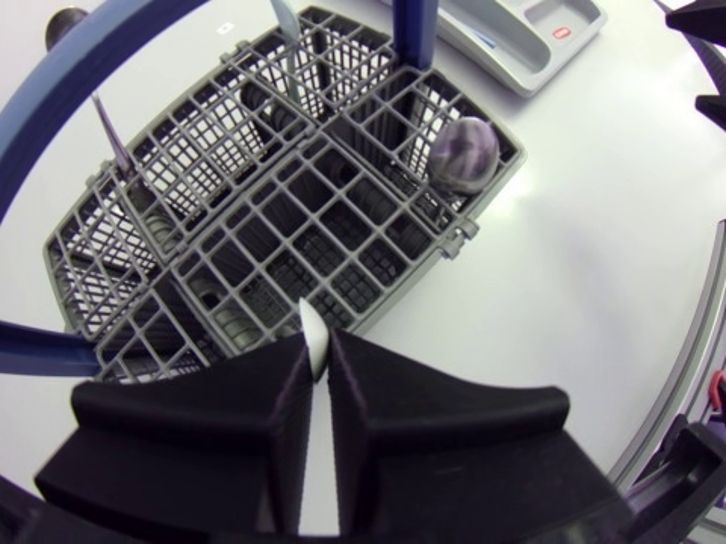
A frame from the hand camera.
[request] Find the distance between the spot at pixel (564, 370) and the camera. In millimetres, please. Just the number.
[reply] 239
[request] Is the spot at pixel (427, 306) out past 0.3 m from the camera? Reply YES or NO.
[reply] NO
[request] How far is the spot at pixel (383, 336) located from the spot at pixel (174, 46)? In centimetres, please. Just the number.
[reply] 38.7
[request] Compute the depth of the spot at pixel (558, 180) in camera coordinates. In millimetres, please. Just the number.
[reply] 265
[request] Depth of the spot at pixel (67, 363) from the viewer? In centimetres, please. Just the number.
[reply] 10.0
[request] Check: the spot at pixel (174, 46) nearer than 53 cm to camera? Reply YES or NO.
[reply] YES
